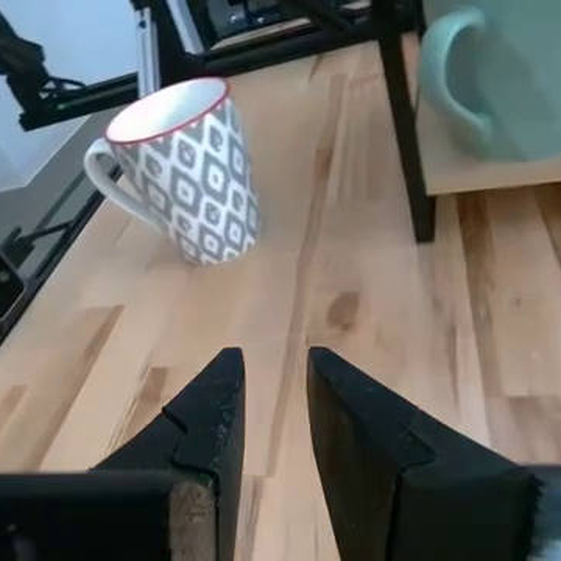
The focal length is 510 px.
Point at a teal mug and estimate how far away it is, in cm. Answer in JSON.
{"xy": [519, 55], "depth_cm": 22.0}
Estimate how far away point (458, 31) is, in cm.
22.2
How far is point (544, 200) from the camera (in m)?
0.301
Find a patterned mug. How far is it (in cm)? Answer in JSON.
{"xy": [172, 141], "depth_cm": 28.8}
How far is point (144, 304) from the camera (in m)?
0.352
